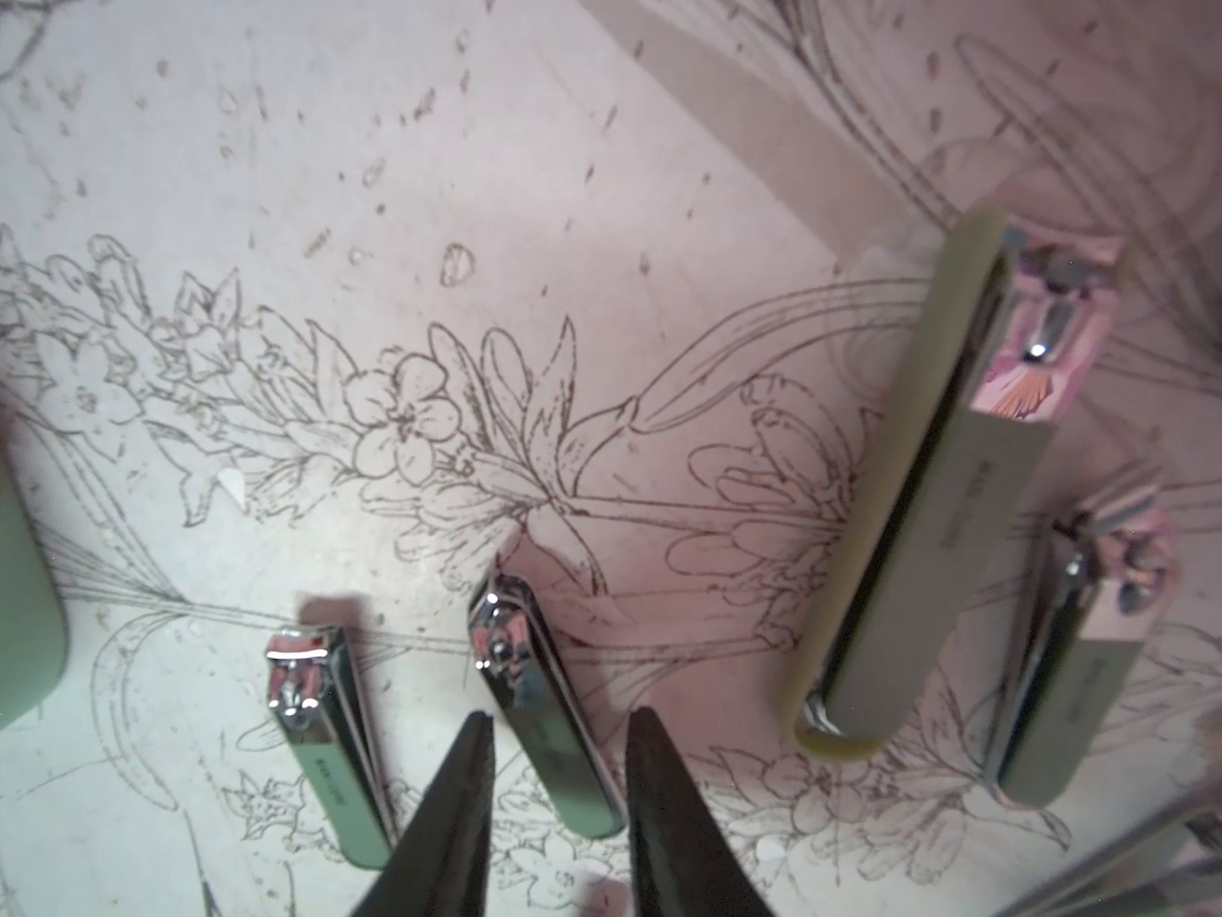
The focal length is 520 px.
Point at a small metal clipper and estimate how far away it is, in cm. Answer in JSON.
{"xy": [529, 691], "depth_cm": 8.9}
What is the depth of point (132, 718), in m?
0.11
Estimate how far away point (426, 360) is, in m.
0.09
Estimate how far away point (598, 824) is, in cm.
10.2
